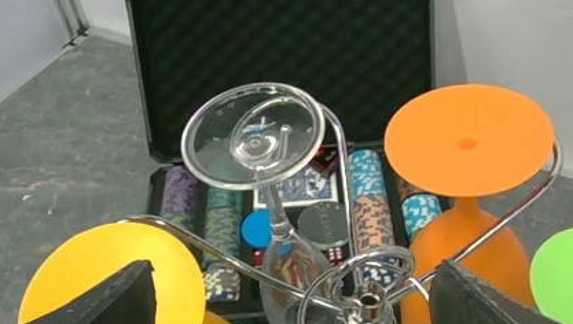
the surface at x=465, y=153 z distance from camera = 0.270 m
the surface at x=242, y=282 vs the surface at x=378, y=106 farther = The surface at x=378, y=106
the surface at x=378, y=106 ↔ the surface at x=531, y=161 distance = 0.432 m
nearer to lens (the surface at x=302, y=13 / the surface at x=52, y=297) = The surface at x=52, y=297
